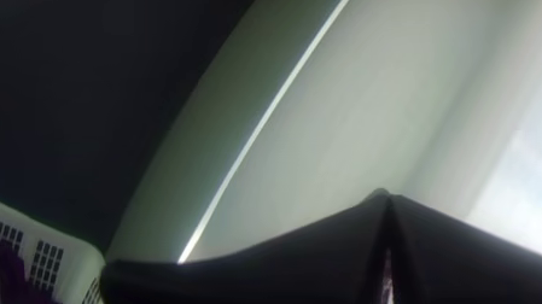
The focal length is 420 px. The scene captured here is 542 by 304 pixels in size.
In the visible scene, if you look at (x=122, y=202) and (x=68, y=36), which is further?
(x=122, y=202)

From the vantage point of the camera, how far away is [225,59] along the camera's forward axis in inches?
61.36

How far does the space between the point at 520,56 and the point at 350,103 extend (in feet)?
1.373

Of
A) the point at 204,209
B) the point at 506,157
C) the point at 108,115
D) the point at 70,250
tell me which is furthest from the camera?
the point at 108,115

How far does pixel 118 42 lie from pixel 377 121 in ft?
3.386

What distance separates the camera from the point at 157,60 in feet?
5.042

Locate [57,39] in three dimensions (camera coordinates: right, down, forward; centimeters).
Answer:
(-79.8, -35.9, 132.0)

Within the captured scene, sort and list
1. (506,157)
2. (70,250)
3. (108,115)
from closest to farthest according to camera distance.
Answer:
(506,157), (70,250), (108,115)

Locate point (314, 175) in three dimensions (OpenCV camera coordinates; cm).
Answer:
(10.1, 5.5, 97.1)

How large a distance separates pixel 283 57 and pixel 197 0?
49.8 centimetres

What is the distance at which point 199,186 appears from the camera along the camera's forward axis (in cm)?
131.5

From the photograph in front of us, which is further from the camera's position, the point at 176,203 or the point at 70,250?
the point at 176,203

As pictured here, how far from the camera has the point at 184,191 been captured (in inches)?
54.20

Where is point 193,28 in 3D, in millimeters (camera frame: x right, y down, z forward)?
(-317, -463, 1554)

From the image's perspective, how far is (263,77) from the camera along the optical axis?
1.302 meters

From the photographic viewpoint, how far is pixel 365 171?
0.862 m

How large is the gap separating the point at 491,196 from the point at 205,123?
1.034 metres

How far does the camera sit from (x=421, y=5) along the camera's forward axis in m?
0.930

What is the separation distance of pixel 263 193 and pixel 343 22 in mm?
527

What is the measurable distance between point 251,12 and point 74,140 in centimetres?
86.5

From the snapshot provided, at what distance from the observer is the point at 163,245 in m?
1.355

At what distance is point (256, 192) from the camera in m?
1.101

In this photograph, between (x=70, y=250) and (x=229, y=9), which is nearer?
(x=70, y=250)
